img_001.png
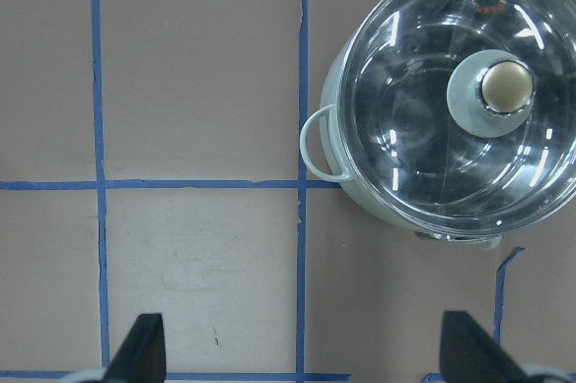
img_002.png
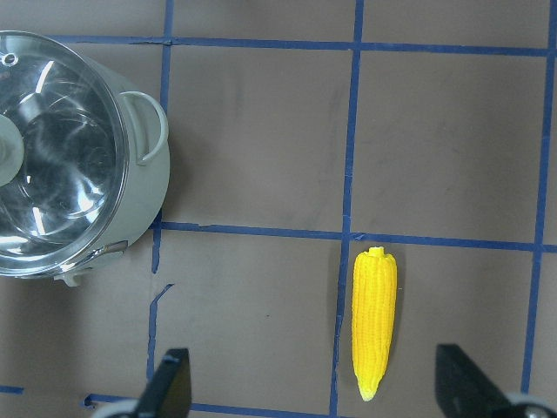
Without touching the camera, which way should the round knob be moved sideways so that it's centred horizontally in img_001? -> Left
